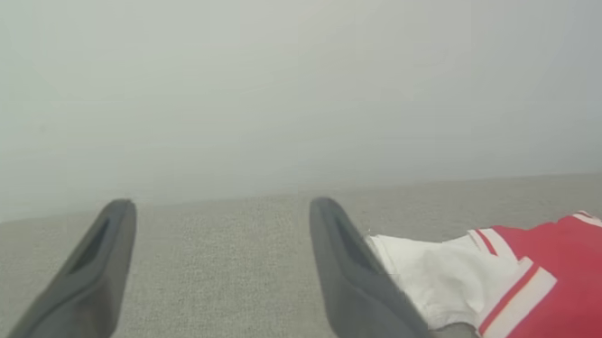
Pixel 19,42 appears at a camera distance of 50.0 cm.
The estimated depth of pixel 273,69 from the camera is 55.1 cm.
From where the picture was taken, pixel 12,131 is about 54.4 cm away.
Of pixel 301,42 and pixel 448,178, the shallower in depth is pixel 301,42.
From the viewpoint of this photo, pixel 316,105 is 57.6 cm away.
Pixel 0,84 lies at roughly 51.7 cm from the camera.
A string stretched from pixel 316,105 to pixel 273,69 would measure 7.2 cm.
